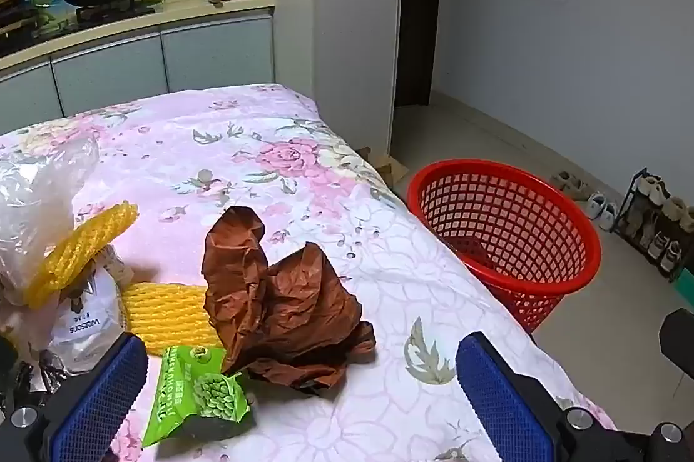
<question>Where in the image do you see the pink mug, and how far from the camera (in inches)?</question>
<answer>This image doesn't seem to have a pink mug in it.</answer>
<question>I want to know how far the white pouch is from the camera. Reply in plain English.</question>
<answer>About 7.2 inches from the camera.</answer>
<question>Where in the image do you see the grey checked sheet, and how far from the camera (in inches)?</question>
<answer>This photo doesn't show any grey checked sheet.</answer>
<question>If I'm looking through this camera, how far away is the crumpled brown bag? Reply in plain English.</question>
<answer>The crumpled brown bag sits about 6.2 inches away.</answer>
<question>Where in the image can you see the kitchen counter?</question>
<answer>(49, 42)</answer>
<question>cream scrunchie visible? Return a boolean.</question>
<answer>false</answer>
